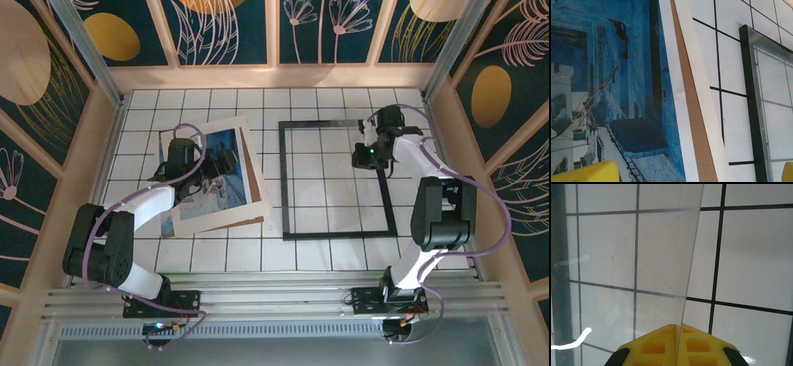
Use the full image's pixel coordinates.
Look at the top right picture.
Operator: Looking at the image, is the white border strip at (673,82) situated on the gripper's left or right?
A) right B) left
Robot: B
